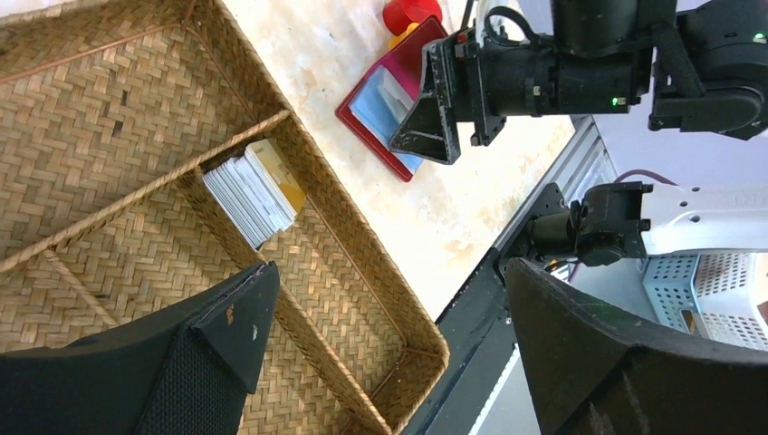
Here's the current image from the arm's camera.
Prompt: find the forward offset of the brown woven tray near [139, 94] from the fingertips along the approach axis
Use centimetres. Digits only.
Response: 16.4

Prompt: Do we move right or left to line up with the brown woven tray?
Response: left

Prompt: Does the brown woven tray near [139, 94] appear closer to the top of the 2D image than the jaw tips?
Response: yes

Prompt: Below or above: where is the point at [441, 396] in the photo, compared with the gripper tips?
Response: below

